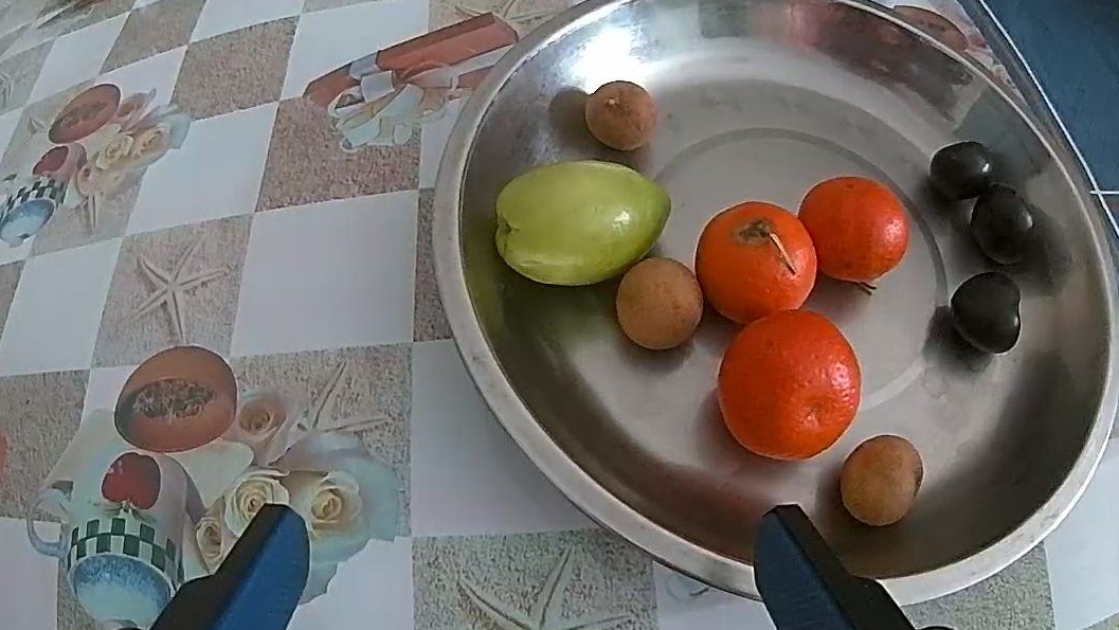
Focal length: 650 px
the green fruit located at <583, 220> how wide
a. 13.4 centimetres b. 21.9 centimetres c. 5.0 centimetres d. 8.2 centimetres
c.
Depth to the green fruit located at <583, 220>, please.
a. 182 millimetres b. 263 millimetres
a.
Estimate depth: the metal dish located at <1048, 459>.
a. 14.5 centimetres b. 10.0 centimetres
a.
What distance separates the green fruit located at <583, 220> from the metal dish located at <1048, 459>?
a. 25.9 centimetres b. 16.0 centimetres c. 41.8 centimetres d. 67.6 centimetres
b.
